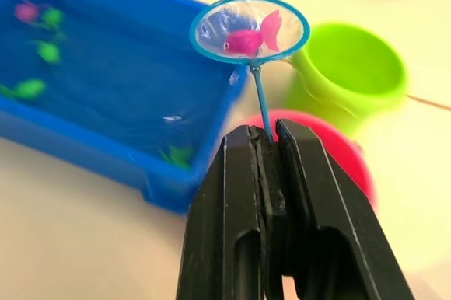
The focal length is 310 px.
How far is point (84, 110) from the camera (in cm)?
27.8
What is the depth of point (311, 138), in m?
0.074
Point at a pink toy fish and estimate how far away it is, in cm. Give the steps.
Position in the image: (26, 12)
Opposite edges: (15, 6), (36, 17)
Size in pixels = sqrt((36 - 15)^2 + (17 - 6)^2) = 24 px
Actual size ≈ 2.5 cm
Depth = focal length * actual size / size in pixels = 310 * 2.5 / 24 = 32.3 cm
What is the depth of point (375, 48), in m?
0.311
